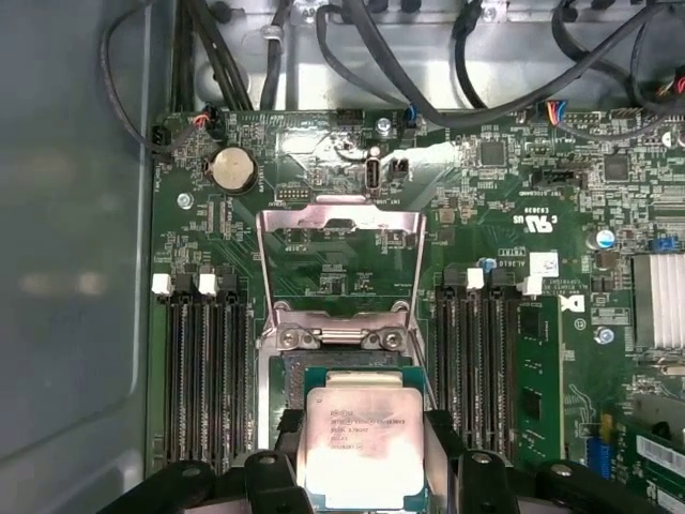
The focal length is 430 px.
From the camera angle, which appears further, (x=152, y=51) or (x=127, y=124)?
(x=152, y=51)

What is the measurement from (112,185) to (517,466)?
0.687 feet

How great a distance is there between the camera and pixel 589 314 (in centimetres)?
19.4

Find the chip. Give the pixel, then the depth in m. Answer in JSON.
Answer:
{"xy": [364, 446], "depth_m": 0.155}

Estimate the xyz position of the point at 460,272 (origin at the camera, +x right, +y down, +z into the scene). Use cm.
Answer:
(5.2, 0.5, 18.2)

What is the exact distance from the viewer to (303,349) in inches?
7.56

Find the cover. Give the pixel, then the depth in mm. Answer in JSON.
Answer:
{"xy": [340, 223], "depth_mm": 198}

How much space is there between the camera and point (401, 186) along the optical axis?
0.658 ft

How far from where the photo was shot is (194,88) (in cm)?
22.2

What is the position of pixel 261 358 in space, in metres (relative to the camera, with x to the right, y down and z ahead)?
(-0.036, 0.044, 0.194)

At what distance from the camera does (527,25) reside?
0.220 m

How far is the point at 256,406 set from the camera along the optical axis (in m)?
0.193

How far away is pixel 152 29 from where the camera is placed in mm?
203

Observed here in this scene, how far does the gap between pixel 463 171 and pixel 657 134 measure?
3.72 inches

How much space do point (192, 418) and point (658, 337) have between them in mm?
212

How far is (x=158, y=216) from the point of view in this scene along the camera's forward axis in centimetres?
20.2

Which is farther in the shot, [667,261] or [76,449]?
[667,261]

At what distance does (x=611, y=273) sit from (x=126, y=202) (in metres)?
0.222

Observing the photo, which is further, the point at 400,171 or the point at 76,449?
the point at 400,171
